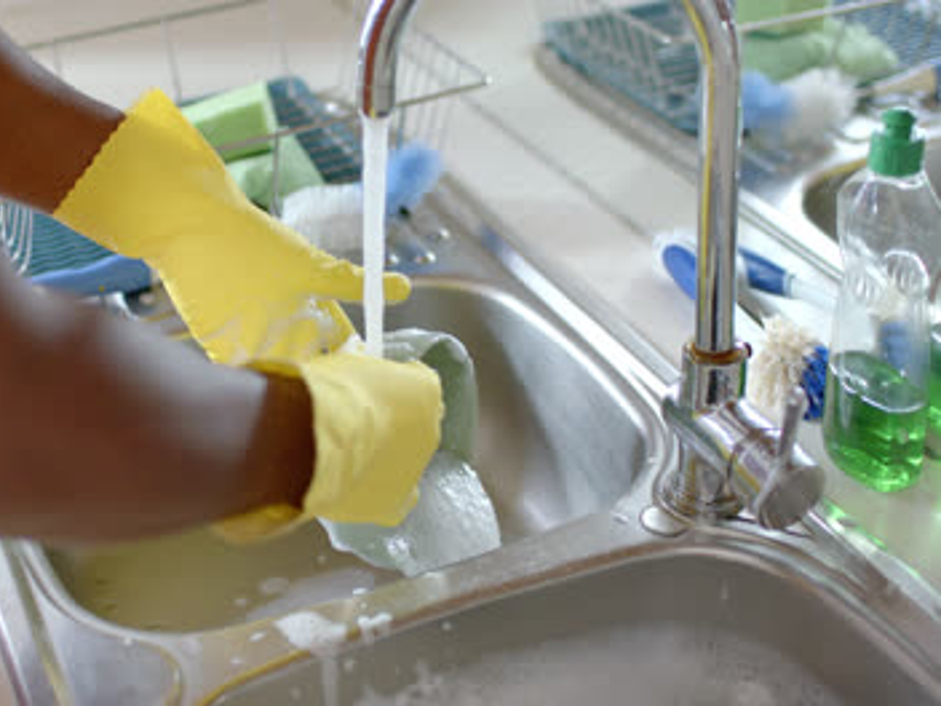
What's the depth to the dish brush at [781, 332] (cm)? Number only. 130.5
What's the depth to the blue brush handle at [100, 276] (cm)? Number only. 154.5
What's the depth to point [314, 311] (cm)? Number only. 132.8
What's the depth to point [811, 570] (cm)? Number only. 121.3
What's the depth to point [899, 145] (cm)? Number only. 120.8
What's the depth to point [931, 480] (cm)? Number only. 126.9
